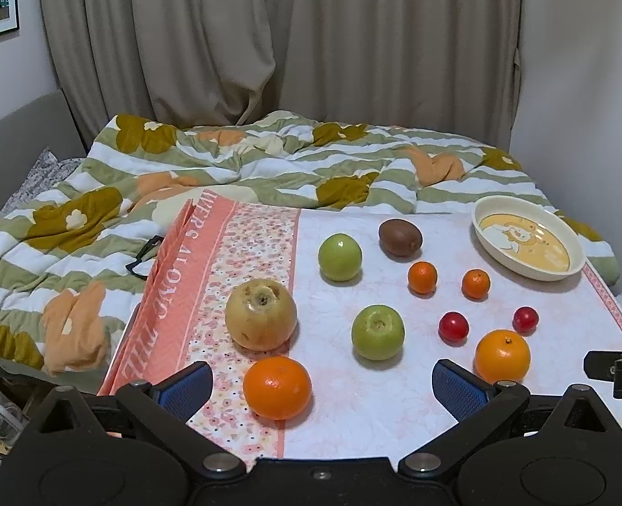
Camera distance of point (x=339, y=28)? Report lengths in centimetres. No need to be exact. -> 125
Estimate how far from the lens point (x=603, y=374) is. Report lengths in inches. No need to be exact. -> 6
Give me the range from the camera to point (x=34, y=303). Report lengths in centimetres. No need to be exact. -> 65
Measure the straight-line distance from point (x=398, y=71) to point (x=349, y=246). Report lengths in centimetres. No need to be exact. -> 128
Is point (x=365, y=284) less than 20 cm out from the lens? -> No.
